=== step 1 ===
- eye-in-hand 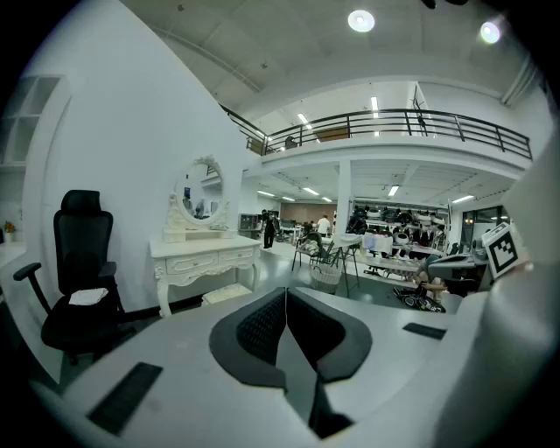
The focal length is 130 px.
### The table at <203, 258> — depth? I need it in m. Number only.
0.90

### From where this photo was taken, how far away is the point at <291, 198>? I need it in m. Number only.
5.51

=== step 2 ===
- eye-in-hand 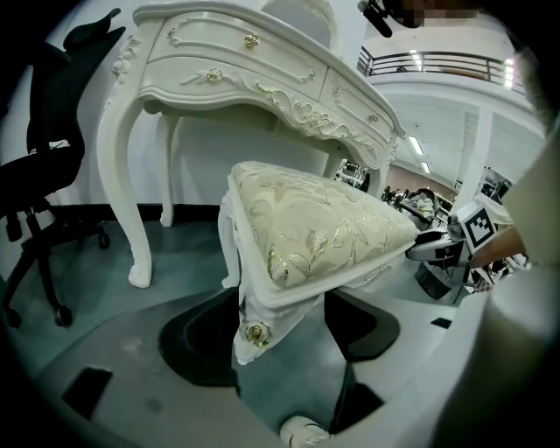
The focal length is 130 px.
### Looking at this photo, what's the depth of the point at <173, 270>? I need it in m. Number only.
0.40

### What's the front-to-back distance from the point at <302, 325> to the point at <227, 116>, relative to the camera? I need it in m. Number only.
0.07

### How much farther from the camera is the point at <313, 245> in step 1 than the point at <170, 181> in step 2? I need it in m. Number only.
1.93

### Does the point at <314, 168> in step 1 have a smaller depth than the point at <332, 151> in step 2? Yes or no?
No

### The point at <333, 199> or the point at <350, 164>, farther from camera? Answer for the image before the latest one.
point at <333, 199>

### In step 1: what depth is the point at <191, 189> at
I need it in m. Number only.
1.11

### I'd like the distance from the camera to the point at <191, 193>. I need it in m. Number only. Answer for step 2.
0.62

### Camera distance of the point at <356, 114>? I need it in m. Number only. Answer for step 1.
2.30

